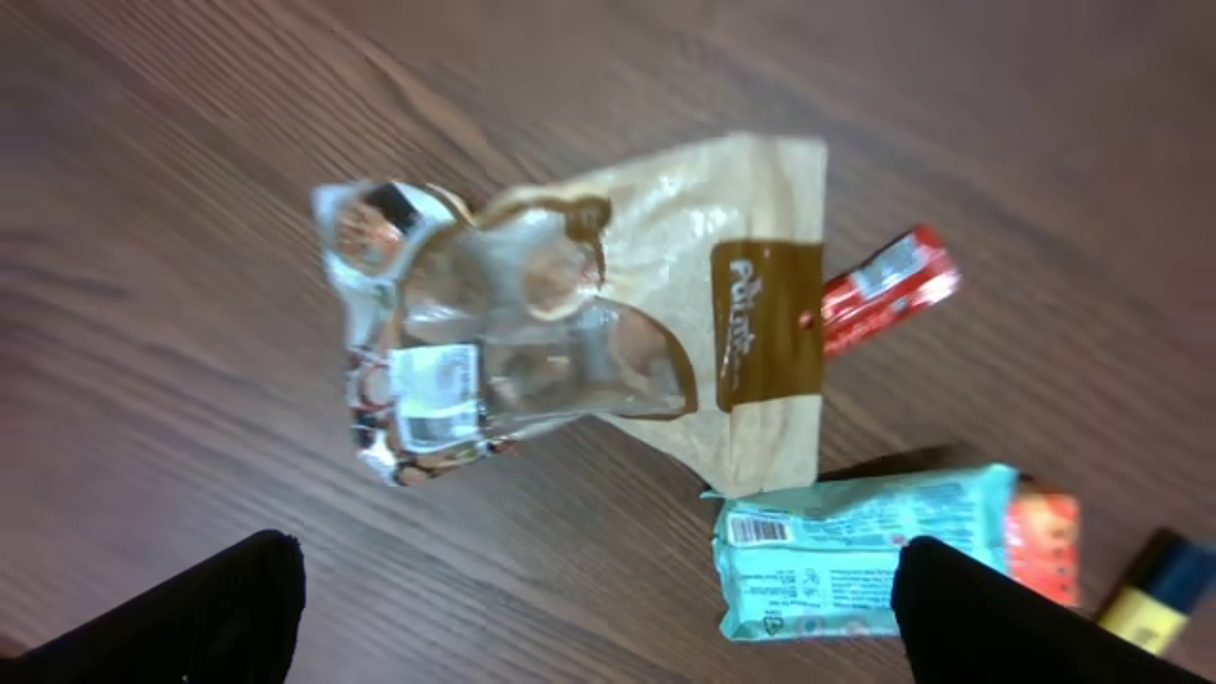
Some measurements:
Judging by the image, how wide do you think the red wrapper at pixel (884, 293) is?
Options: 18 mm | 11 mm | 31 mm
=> 31 mm
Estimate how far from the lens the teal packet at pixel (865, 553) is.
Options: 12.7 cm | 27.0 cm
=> 27.0 cm
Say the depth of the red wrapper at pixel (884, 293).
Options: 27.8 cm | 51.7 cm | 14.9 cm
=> 27.8 cm
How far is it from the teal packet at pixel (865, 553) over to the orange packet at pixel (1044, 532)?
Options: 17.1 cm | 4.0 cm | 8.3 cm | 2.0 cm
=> 8.3 cm
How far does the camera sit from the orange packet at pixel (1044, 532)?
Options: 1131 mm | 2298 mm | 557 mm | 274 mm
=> 274 mm
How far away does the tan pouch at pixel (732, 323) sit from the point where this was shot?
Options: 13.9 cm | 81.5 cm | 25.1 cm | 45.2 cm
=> 25.1 cm
